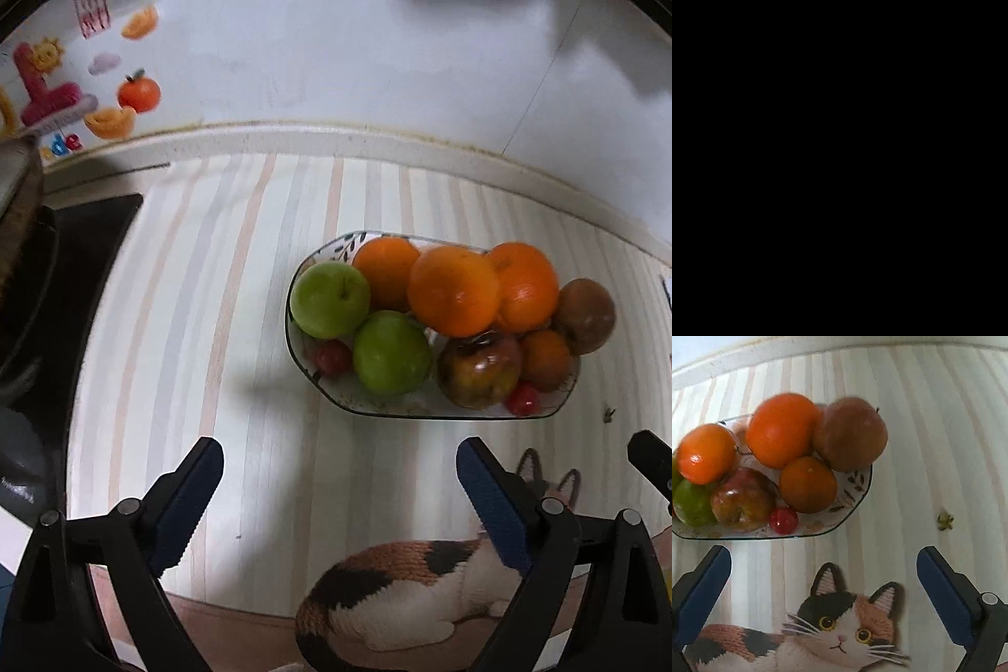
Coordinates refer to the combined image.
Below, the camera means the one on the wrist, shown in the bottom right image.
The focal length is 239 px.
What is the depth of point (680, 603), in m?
0.07
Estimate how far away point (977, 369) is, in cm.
29.7
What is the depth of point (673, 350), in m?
0.32
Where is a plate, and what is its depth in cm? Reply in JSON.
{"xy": [855, 497], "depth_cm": 23.0}
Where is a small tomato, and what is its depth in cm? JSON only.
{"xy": [783, 520], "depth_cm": 21.2}
